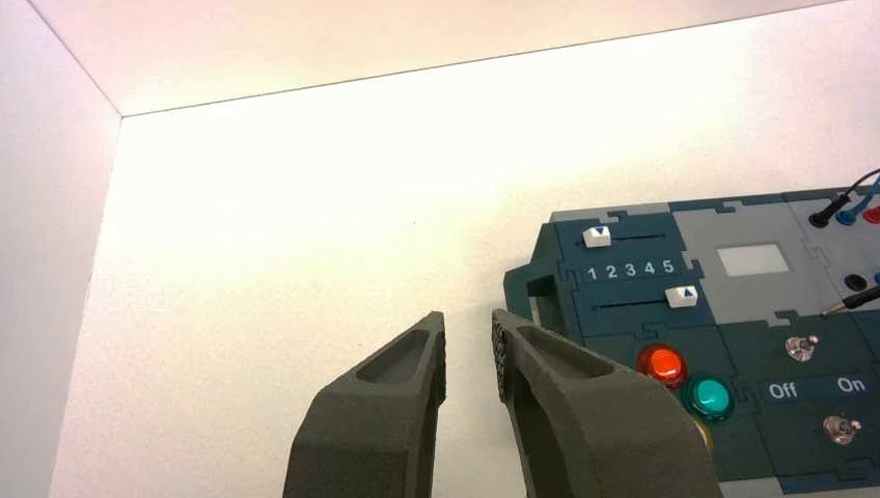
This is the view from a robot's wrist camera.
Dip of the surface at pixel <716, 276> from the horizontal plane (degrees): 2 degrees
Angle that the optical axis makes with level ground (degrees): 60 degrees
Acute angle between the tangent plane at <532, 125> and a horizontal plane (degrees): 0 degrees
